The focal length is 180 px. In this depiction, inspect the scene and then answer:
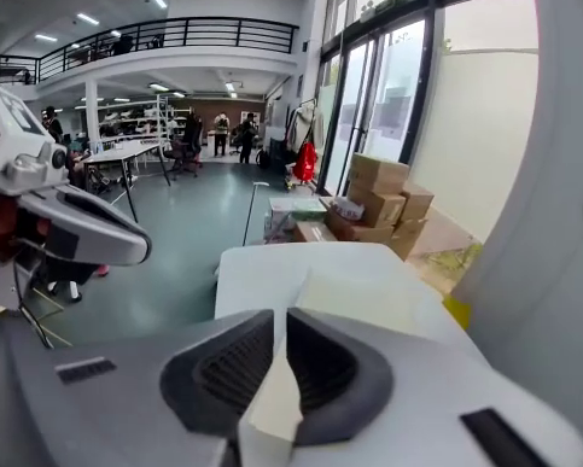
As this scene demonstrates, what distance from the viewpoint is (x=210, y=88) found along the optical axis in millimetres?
4155

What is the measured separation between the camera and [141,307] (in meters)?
0.980

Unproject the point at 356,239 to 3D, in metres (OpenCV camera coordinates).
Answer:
(0.343, 0.034, 0.938)

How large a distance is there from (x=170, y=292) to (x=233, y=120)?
515.3cm

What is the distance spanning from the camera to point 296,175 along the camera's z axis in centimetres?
274.3

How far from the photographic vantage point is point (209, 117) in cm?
440.7

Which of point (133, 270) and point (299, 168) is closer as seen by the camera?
point (133, 270)

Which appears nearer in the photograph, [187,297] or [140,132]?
[187,297]

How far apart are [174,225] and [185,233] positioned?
0.236m

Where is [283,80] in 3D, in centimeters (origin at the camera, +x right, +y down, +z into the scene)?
(-17.3, -424.4, 407.0)

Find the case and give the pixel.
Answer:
[350,293]

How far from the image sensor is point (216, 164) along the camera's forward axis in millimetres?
3934

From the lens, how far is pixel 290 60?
3.220 meters

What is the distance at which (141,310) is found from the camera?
960 millimetres

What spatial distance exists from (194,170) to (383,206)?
3487mm

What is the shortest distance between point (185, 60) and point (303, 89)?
2873 mm

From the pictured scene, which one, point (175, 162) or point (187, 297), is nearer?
point (187, 297)

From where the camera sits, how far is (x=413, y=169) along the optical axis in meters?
1.404
